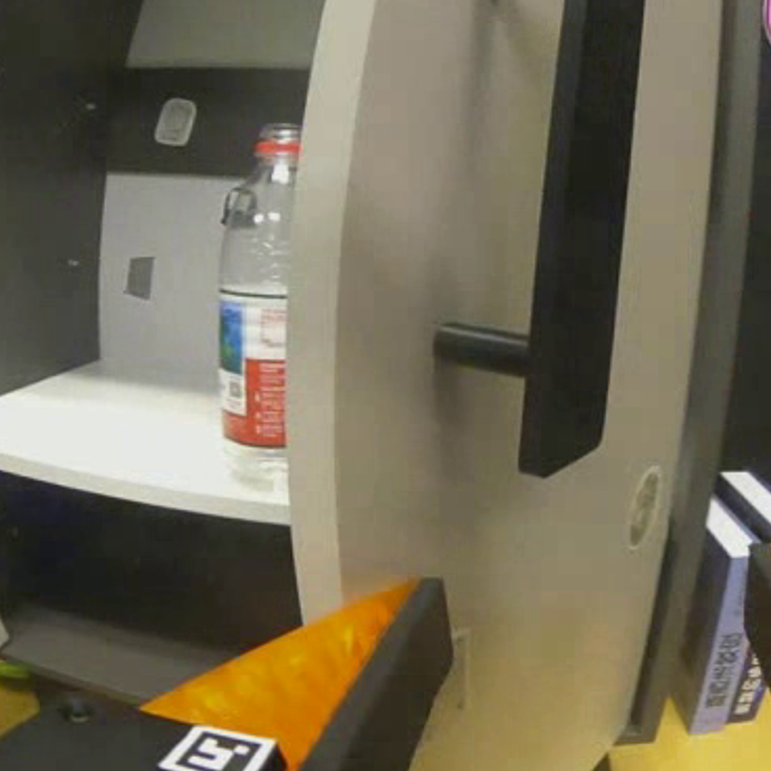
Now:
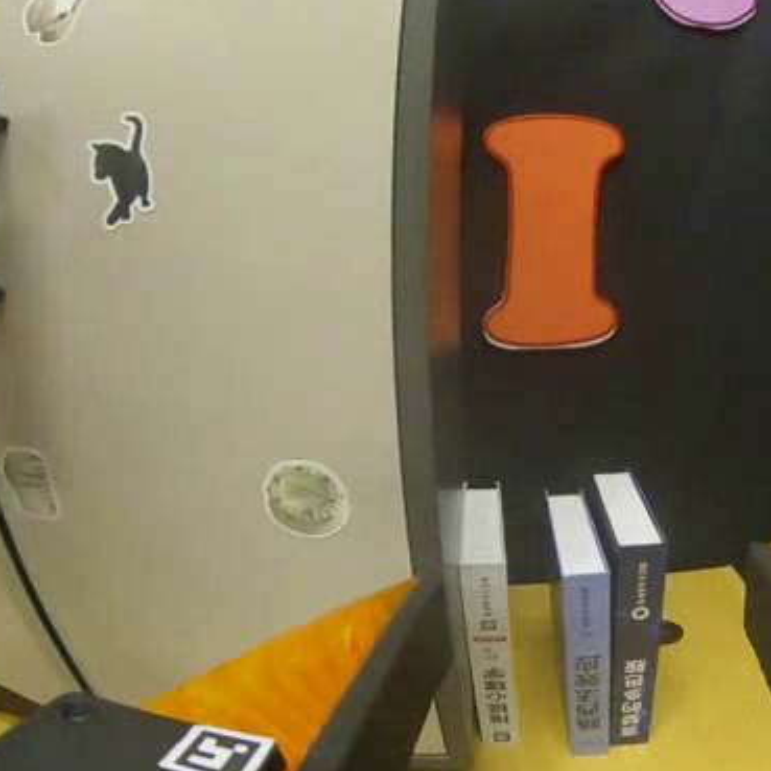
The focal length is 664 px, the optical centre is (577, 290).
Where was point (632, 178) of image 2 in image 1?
hidden
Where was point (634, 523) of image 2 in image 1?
out of view
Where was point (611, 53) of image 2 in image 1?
hidden
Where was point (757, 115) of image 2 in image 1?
out of view
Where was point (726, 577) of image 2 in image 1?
out of view
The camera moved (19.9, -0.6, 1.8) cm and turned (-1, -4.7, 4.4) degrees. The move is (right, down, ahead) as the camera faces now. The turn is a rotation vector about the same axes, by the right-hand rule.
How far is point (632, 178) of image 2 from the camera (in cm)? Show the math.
Same point in image 1: hidden, so can't triangulate
Estimated depth ≈ 79.9 cm
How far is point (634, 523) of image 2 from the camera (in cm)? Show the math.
Same point in image 1: out of view, so can't triangulate
Estimated depth ≈ 47.9 cm
